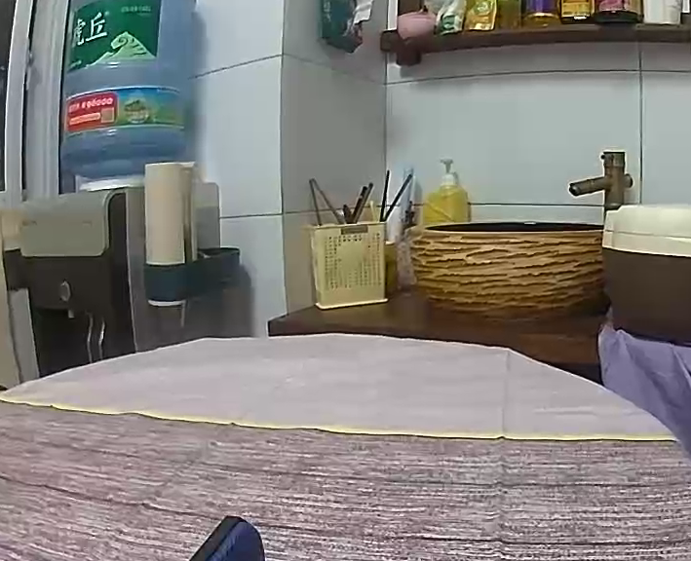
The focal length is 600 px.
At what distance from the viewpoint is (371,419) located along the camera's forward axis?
1.801 ft

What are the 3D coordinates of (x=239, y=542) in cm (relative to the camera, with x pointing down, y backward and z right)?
(4.8, -10.6, -2.2)

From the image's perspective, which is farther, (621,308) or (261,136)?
(261,136)

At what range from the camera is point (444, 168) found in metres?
1.306

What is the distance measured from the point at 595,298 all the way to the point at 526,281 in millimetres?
129

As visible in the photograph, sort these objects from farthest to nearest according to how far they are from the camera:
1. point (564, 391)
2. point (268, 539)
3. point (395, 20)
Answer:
point (395, 20), point (564, 391), point (268, 539)

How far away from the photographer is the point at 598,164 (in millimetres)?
1170

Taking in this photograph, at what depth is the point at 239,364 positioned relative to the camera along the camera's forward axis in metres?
0.739

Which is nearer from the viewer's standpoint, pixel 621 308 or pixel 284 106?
pixel 621 308

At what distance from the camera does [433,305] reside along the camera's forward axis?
108.5 centimetres

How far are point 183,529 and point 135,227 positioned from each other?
2.326ft

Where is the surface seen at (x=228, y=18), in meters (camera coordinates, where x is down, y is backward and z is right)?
(-0.527, -1.125, -0.262)

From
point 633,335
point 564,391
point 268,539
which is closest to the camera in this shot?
point 268,539

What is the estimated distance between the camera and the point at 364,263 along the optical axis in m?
1.145

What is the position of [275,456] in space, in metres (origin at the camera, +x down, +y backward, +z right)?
(0.142, -0.480, -0.062)

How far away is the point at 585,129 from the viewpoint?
117.6 cm

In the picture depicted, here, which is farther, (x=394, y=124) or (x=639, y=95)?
(x=394, y=124)

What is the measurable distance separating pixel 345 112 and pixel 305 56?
176mm

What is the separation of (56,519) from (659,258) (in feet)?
2.391

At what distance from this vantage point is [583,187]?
1066 millimetres

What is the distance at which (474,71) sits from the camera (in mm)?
1288

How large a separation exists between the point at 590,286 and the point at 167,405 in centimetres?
63.9

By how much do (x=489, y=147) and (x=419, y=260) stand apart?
44.3cm
